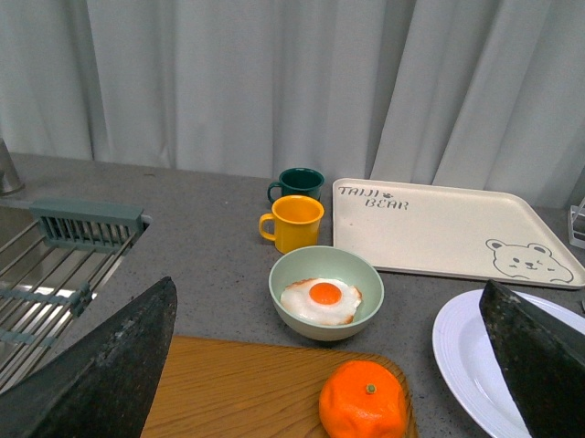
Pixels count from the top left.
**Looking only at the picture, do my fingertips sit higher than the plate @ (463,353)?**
yes

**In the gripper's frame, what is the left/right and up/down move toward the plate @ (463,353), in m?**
right: 0.177 meters and down: 0.252 meters

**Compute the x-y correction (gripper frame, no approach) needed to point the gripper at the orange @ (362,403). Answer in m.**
right: 0.047 meters and down: 0.206 meters

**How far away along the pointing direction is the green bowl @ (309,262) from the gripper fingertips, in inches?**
12.2 inches

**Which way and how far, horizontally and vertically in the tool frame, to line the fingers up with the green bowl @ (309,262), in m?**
right: 0.013 meters and down: 0.215 meters

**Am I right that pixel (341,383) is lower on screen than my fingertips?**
yes

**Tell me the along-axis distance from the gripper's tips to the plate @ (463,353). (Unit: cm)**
19.1 centimeters

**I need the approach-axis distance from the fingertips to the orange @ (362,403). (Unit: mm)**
103 millimeters

